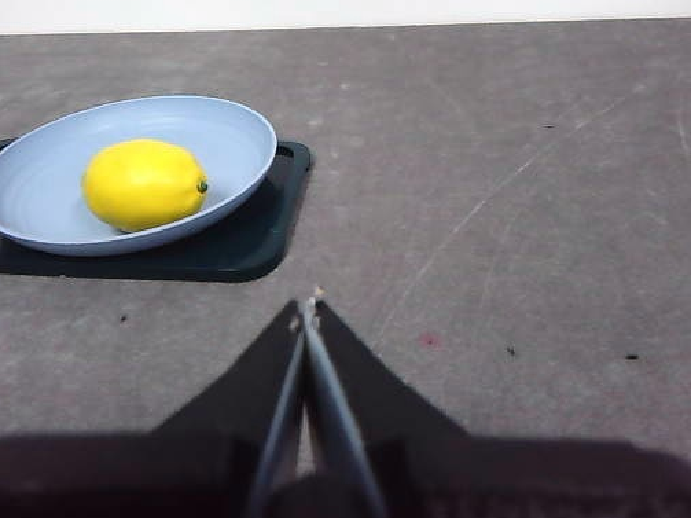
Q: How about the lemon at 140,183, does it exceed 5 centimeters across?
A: Yes.
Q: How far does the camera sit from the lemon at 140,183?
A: Approx. 35.0 centimeters.
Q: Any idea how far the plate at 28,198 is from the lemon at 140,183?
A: Approx. 11.5 centimeters.
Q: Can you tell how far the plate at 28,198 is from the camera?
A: Approx. 41.7 centimeters.
